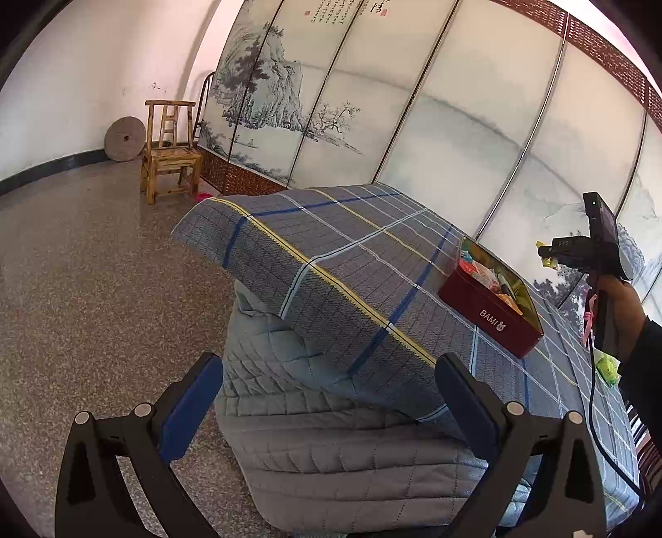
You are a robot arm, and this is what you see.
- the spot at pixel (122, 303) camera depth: 29.8 inches
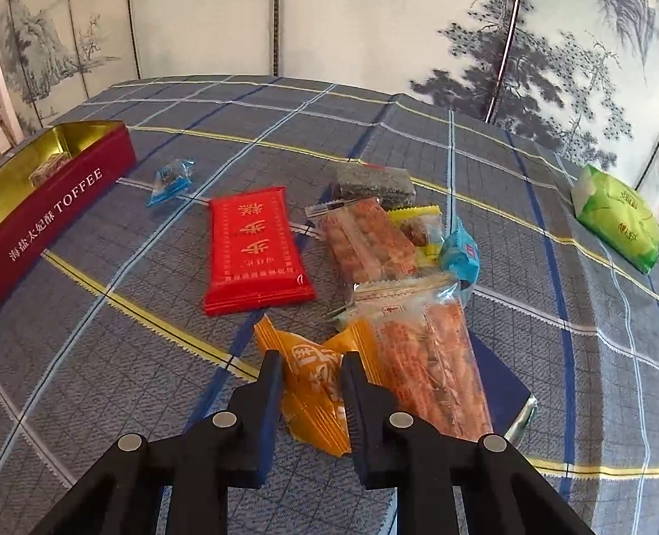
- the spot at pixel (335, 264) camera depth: 8.0 inches
